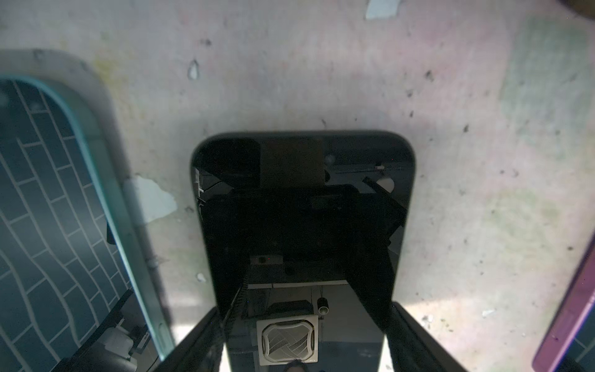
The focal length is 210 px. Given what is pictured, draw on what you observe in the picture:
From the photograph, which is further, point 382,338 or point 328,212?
point 382,338

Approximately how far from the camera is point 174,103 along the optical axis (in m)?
0.066

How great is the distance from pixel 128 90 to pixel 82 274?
3.94 inches

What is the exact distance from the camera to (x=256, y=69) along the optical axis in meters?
0.065

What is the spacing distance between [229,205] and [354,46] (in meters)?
0.065

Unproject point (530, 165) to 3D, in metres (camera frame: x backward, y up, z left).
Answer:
(-0.081, 0.011, -0.088)

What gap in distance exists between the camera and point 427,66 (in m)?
0.068

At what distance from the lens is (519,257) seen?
0.315 ft

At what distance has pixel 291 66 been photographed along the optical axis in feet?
0.214

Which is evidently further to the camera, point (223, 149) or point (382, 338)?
point (382, 338)

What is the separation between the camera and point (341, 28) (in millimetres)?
63

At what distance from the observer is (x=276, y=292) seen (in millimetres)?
92

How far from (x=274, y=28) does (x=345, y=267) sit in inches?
3.34

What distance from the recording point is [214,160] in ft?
0.239

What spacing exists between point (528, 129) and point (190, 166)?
122 millimetres

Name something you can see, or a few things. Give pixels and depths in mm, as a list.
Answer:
- black phone [302,209]: 81 mm

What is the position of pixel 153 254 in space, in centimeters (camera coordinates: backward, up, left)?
(-8.4, -2.3, 6.0)
